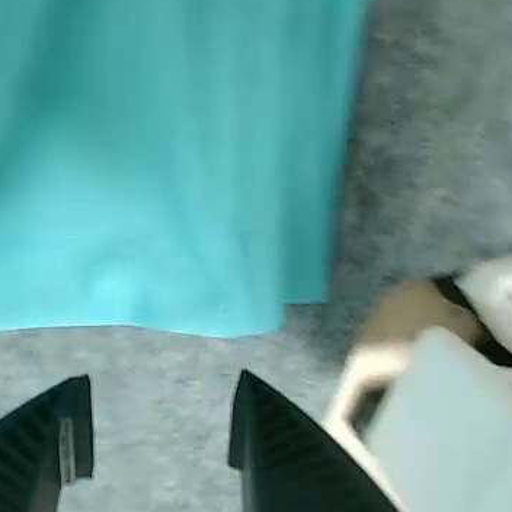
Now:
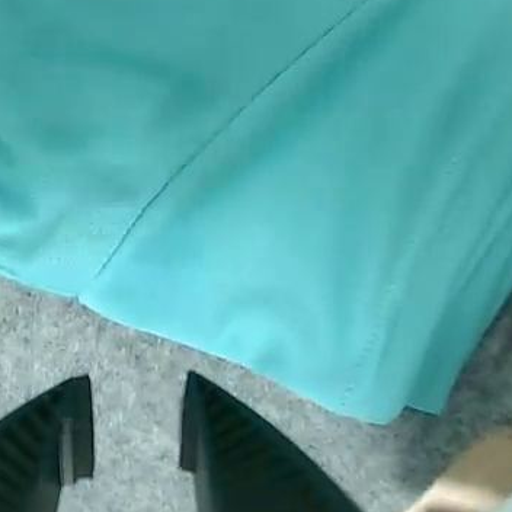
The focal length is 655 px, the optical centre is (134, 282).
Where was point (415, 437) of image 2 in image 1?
[315, 327]
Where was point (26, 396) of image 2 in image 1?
out of view
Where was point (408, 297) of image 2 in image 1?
[248, 201]
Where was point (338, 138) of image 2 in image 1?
[116, 76]
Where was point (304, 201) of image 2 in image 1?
[113, 148]
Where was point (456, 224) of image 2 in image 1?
[263, 115]
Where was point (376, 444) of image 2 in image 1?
[282, 348]
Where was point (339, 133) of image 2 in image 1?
[115, 70]
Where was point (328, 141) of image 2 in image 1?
[108, 83]
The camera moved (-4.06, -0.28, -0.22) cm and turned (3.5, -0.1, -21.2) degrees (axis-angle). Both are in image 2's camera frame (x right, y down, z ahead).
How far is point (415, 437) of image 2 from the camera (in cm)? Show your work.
In image 1: (315, 327)
Lens distortion: small
With the camera's turn undone = (315, 327) rotated by (-3.5, 0.1, 21.2) degrees = (282, 430)
Disparity in x = 282 − 415 = -133 px
Pixels from centre = 282 − 134 = 148 px
Depth = (focal length × move right − pixels from centre × move ahead) / disparity = (655 × (-4.06) − 148 × (-0.22)) / (-133) = (-2659.3 − (-32.56)) / (-133) = -2626.74 / (-133) = 19.7 cm
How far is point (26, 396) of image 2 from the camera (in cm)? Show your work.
In image 1: out of view, so can't triangulate
Depth by eye ≈ 20.8 cm
